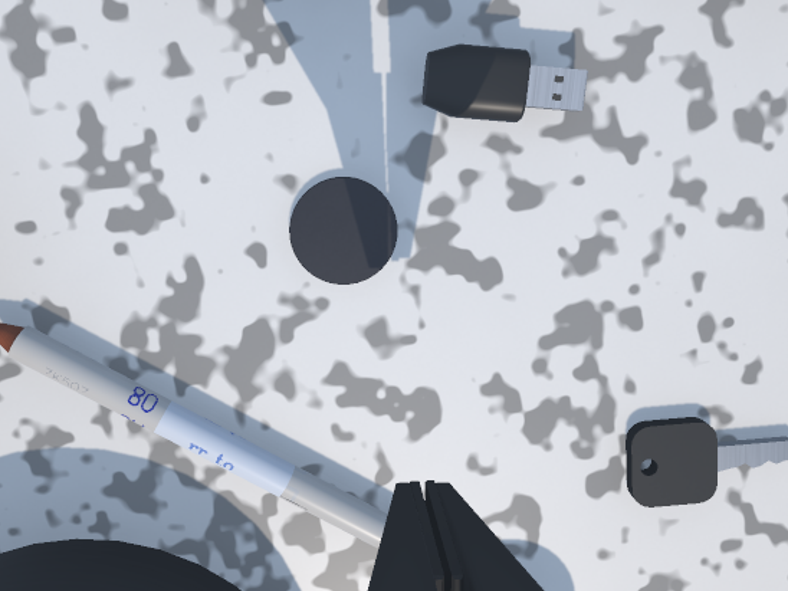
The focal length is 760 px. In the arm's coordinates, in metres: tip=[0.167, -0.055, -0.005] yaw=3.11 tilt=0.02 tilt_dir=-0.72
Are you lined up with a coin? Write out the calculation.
Coin: at (342, 230)
Spot straight below the gripper: (400, 419)
Gap right in the picture ≈ -0.013 m
Gap up in the picture ≈ 0.044 m
Picture right, in the arm's axes = (cos(yaw), sin(yaw)) = (cos(3.11), sin(3.11)) = (-1.000, 0.032)
Picture up, in the arm's axes = (-sin(yaw), cos(yaw)) = (-0.032, -1.000)
Move = gap right · picture right + gap up · picture up = -0.013 · (-1.000, 0.032) + 0.044 · (-0.032, -1.000) = (0.012, -0.044) m
Target = tip + move = (0.167, -0.055) + (0.012, -0.044) = (0.179, -0.099) m
Length of the move = √(0.012² + (-0.044)²) = 0.046 m
Lined up (within 0.02 m)? 0.046 ≥ 0.02, so no
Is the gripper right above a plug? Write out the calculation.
Plug: at (496, 84)
Spot straight below the gripper: (400, 419)
Gap right in the picture ≈ 0.018 m
Gap up in the picture ≈ 0.074 m
Picture right, in the arm's axes = (cos(yaw), sin(yaw)) = (cos(3.11), sin(3.11)) = (-1.000, 0.032)
Picture up, in the arm's axes = (-sin(yaw), cos(yaw)) = (-0.032, -1.000)
Move = gap right · picture right + gap up · picture up = 0.018 · (-1.000, 0.032) + 0.074 · (-0.032, -1.000) = (-0.020, -0.073) m
Target = tip + move = (0.167, -0.055) + (-0.020, -0.073) = (0.147, -0.128) m
Length of the move = √((-0.020)² + (-0.073)²) = 0.076 m
Lined up (within 0.02 m)? 0.076 ≥ 0.02, so no
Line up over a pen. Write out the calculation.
Pen: at (189, 430)
Spot straight below the gripper: (400, 419)
Gap right in the picture ≈ -0.046 m
Gap up in the picture ≈ 0.001 m
Picture right, in the arm's axes = (cos(yaw), sin(yaw)) = (cos(3.11), sin(3.11)) = (-1.000, 0.032)
Picture up, in the arm's axes = (-sin(yaw), cos(yaw)) = (-0.032, -1.000)
Move = gap right · picture right + gap up · picture up = -0.046 · (-1.000, 0.032) + 0.001 · (-0.032, -1.000) = (0.046, -0.002) m
Target = tip + move = (0.167, -0.055) + (0.046, -0.002) = (0.213, -0.057) m
Length of the move = √(0.046² + (-0.002)²) = 0.046 m
Lined up before moving (within 0.02 m)? 0.046 ≥ 0.02, so no
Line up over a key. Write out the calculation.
Key: at (690, 459)
Spot straight below the gripper: (400, 419)
Gap right in the picture ≈ 0.065 m
Gap up in the picture ≈ -0.008 m
Picture right, in the arm's axes = (cos(yaw), sin(yaw)) = (cos(3.11), sin(3.11)) = (-1.000, 0.032)
Picture up, in the arm's axes = (-sin(yaw), cos(yaw)) = (-0.032, -1.000)
Move = gap right · picture right + gap up · picture up = 0.065 · (-1.000, 0.032) + (-0.008) · (-0.032, -1.000) = (-0.065, 0.010) m
Target = tip + move = (0.167, -0.055) + (-0.065, 0.010) = (0.102, -0.045) m
Length of the move = √((-0.065)² + 0.010²) = 0.066 m
Lined up before moving (within 0.02 m)? 0.066 ≥ 0.02, so no
